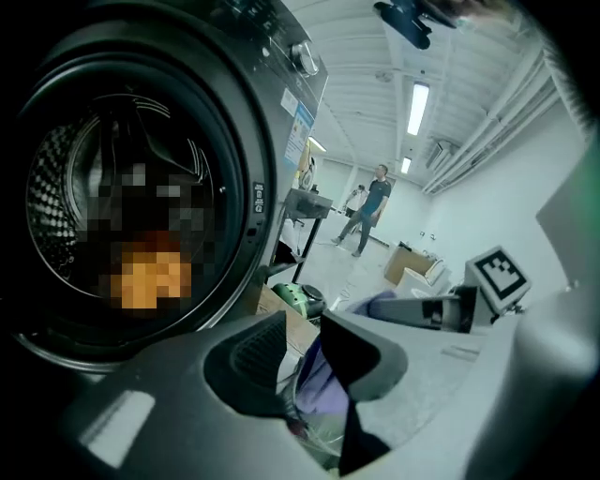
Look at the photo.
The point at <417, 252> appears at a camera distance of 71 inches.
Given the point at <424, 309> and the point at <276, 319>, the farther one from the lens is the point at <424, 309>.
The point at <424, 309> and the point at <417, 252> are 94 inches apart.
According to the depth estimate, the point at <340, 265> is 78 inches from the camera.
